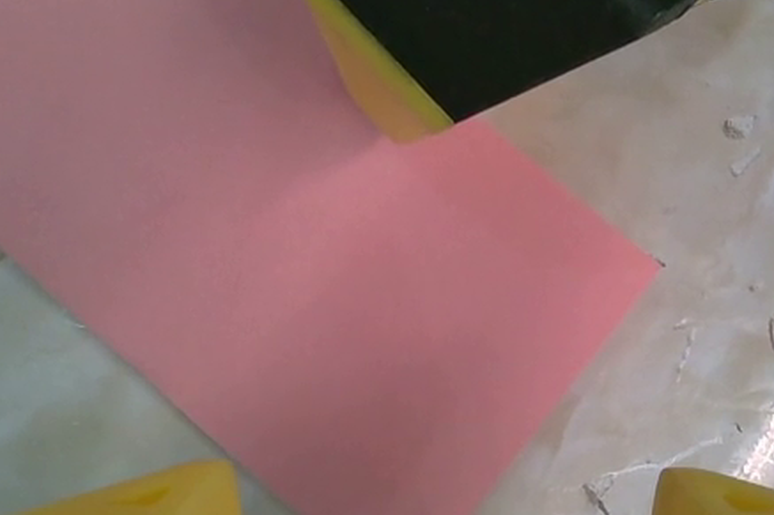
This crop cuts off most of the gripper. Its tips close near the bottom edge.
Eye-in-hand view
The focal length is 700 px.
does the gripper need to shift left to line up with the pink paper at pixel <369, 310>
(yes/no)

yes

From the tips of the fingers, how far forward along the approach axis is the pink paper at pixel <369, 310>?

75 mm

